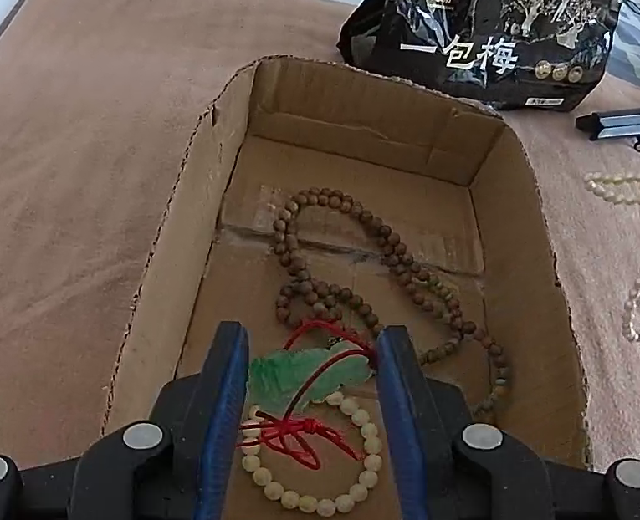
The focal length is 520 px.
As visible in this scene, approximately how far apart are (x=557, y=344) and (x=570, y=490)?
6.17 inches

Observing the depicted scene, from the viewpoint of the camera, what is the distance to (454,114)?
0.297 m

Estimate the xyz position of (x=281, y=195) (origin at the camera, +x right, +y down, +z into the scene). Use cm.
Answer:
(-2.2, -3.7, 29.4)

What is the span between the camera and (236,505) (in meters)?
0.192

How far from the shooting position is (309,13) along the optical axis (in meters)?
0.430

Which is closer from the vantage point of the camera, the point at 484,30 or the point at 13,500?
the point at 13,500

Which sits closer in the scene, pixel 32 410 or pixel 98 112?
pixel 32 410

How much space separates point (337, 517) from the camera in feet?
0.649

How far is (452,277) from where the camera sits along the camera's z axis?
11.36 inches

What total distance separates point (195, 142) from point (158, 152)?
8.4cm

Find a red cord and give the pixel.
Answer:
(298, 434)

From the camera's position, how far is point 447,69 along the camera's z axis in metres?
0.366

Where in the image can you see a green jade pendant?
(298, 379)

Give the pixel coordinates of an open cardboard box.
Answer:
(172, 216)

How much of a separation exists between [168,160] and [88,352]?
0.132m

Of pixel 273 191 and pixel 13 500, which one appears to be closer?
pixel 13 500

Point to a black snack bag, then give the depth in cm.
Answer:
[491,31], 35.5 cm

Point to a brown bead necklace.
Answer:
[348,258]

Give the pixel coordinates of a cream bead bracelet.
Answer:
(307, 491)

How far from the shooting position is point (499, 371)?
24.5 centimetres

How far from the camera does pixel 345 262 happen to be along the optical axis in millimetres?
277

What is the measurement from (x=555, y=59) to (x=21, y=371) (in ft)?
1.447

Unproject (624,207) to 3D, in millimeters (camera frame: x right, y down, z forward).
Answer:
(256, -38, 378)
